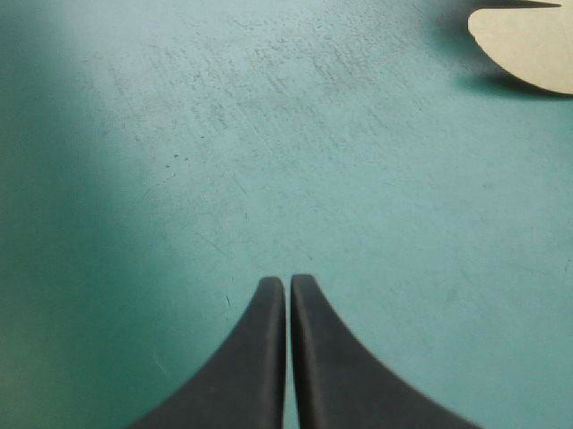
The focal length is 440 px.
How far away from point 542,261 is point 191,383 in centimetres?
29.6

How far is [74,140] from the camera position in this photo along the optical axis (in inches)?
15.98

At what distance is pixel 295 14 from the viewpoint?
1.700ft

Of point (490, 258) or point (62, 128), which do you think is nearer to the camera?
point (490, 258)

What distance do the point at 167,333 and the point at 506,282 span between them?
221 millimetres

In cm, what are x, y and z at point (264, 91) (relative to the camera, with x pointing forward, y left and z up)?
(43.2, 2.1, 12.2)

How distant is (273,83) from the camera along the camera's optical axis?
0.439 m

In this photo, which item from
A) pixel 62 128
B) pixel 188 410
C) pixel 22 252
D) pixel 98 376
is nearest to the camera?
pixel 188 410

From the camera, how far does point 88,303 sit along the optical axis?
1.002 ft

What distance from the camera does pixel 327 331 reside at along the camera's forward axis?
0.288 feet

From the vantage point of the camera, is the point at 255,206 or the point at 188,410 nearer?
the point at 188,410

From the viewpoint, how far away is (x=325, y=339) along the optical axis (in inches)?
3.34

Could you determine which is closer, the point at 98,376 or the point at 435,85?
the point at 98,376

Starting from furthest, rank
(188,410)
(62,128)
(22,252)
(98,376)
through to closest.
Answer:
(62,128) > (22,252) > (98,376) > (188,410)

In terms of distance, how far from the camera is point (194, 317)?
0.294 meters

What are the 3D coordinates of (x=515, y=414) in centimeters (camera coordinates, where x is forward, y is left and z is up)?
(24.9, -12.4, -10.8)

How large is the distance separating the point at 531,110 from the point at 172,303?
0.340 m

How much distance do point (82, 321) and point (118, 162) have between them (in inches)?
5.70

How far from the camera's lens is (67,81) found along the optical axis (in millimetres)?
463

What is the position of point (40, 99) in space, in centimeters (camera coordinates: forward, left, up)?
(44.7, 24.9, 11.7)

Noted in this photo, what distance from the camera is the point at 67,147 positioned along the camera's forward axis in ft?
1.314

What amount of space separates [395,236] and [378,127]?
11.6 cm

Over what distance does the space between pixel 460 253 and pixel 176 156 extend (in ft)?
0.792
